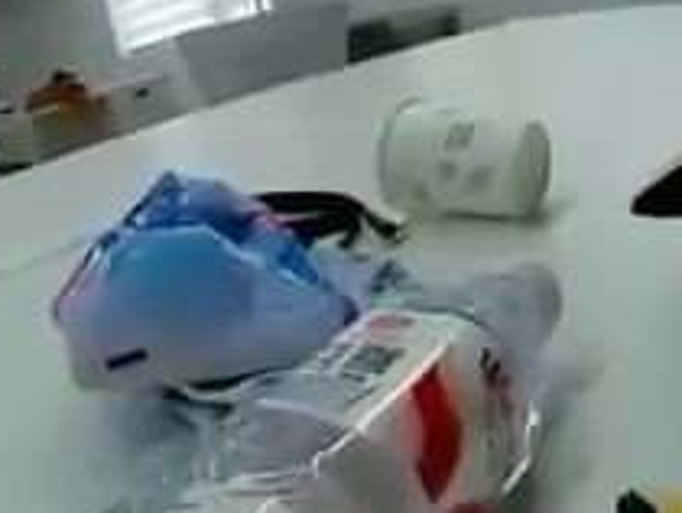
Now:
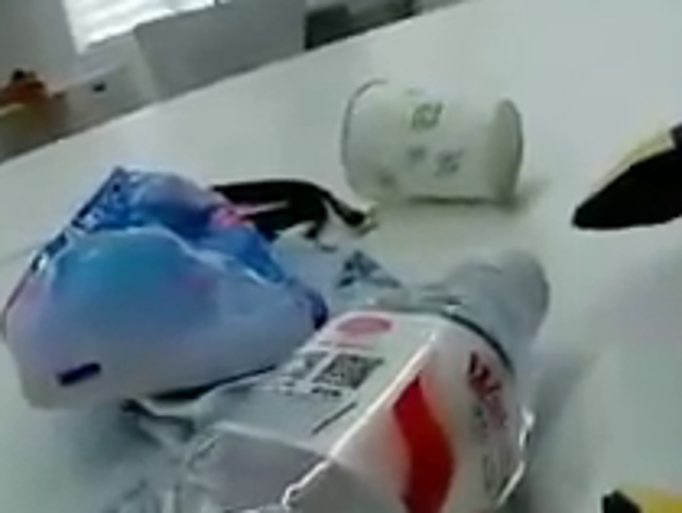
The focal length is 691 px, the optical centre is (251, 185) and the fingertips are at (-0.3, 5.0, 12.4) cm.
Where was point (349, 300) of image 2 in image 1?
[377, 302]
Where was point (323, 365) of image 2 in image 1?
[351, 354]
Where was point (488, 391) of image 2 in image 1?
[498, 383]
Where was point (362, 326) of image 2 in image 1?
[387, 322]
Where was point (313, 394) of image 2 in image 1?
[341, 378]
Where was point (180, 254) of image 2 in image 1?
[225, 253]
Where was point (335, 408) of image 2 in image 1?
[360, 389]
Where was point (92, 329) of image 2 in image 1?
[142, 318]
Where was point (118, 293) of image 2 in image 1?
[166, 286]
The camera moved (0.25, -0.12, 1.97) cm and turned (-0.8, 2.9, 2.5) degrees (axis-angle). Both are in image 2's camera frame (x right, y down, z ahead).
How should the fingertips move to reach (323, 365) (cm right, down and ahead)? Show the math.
Same point in image 1: (351, 354)
Lens distortion: small
Corrected for the turn = (351, 354) rotated by (0.8, -2.9, -2.5) degrees = (322, 339)
Parallax in y = 339 − 365 = -26 px
Pixels from centre = 339 − 185 = 154 px
Depth = (focal length × move down − pixels from centre × move ahead) ÷ parallax = (691 × (-0.12) − 154 × 1.97) ÷ (-26) = (-82.92 − 303.38) ÷ (-26) = -386.3 ÷ (-26) = 14.9 cm
Right of the camera ≈ 1.6 cm
Down from the camera ≈ 4.0 cm
From the fingertips = (right, down, depth) − fingertips = (1.6, 4.0, 14.9) − (-0.3, 5.0, 12.4) = (1.9, -1.0, 2.5) cm
Between the fingers? no
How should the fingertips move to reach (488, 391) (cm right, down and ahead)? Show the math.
Same point in image 1: (498, 383)
Lens distortion: significant, but it mostly cancels in the depth
Corrected for the turn = (498, 383) rotated by (0.8, -2.9, -2.5) degrees = (466, 359)
Parallax in y = 359 − 391 = -32 px
Pixels from centre = 359 − 185 = 174 px
Depth = (focal length × move down − pixels from centre × move ahead) ÷ parallax = (691 × (-0.12) − 174 × 1.97) ÷ (-32) = (-82.92 − 342.78) ÷ (-32) = -425.7 ÷ (-32) = 13.3 cm
Right of the camera ≈ 4.9 cm
Down from the camera ≈ 4.3 cm
From the fingertips = (right, down, depth) − fingertips = (4.9, 4.3, 13.3) − (-0.3, 5.0, 12.4) = (5.2, -0.7, 0.9) cm
Between the fingers? no
